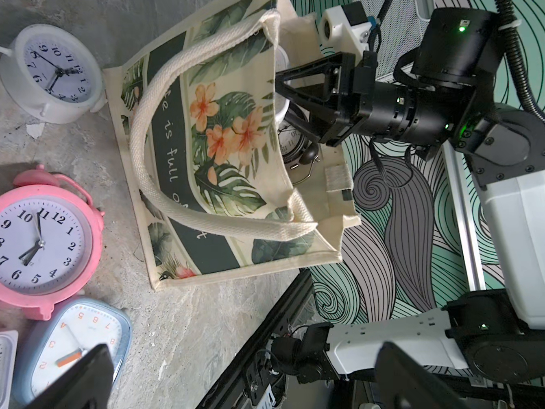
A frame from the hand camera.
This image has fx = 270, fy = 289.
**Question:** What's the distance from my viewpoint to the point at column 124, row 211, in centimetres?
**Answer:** 35 cm

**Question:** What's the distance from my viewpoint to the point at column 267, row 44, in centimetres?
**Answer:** 22 cm

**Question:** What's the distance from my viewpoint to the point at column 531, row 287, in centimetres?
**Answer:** 32 cm

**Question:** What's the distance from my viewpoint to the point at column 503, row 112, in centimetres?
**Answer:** 28 cm

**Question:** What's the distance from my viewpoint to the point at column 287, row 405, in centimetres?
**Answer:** 61 cm

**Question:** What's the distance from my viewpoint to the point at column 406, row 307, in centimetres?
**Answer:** 78 cm

